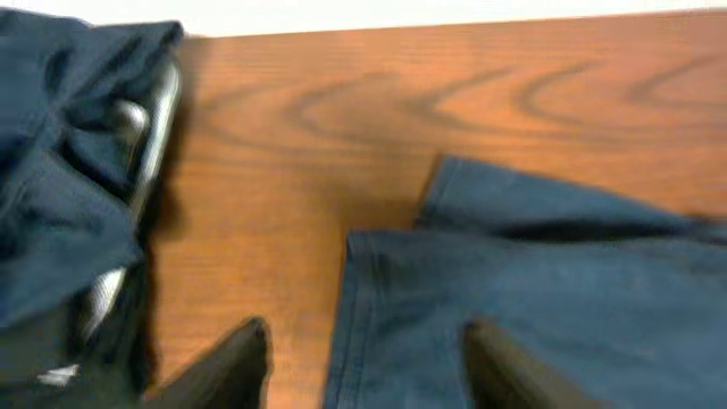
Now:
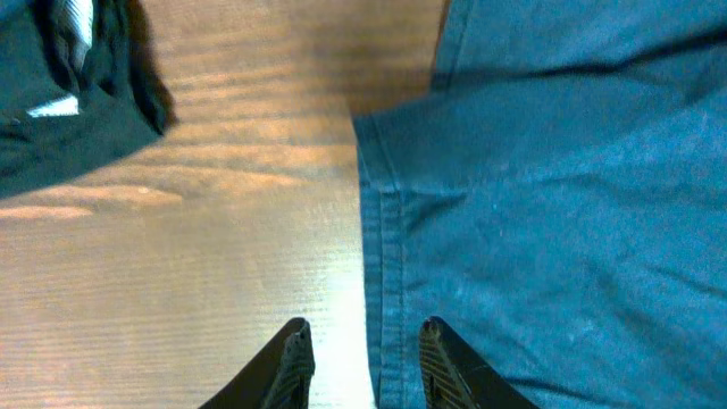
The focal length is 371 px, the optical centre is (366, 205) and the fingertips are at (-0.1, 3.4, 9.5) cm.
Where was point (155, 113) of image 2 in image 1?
[142, 377]
